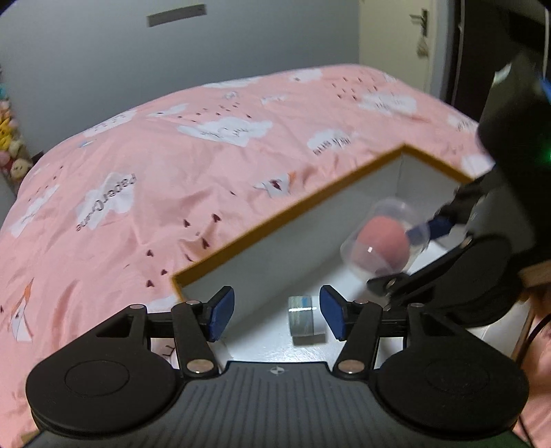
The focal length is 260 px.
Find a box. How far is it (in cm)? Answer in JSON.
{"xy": [286, 215], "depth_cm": 21.7}
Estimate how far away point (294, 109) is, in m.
0.719
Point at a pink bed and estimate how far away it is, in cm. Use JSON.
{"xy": [138, 193], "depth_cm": 42.0}
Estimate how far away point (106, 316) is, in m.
0.240
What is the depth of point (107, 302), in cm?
25.2
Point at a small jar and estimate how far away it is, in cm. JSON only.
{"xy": [304, 320], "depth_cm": 22.1}
